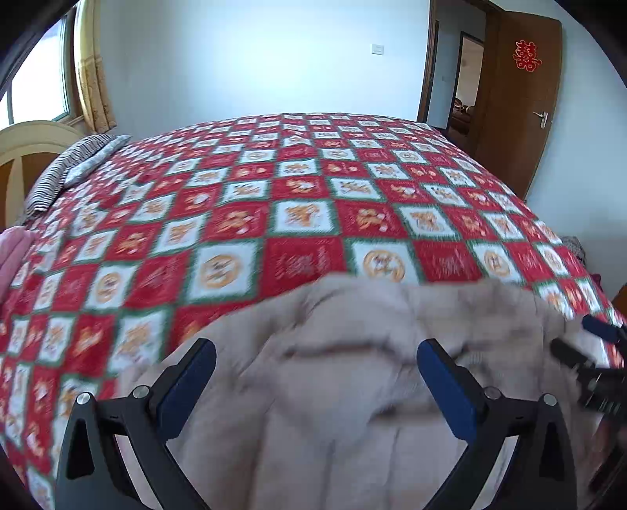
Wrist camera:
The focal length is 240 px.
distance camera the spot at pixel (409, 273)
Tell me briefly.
The spot at pixel (409, 273) sits about 10.8 inches away.
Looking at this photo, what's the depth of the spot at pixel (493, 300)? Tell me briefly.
The spot at pixel (493, 300) sits about 8.3 inches away.
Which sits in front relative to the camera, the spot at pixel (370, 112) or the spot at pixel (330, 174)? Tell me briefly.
Looks like the spot at pixel (330, 174).
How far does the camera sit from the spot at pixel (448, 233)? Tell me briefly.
The depth is 13.0 inches.
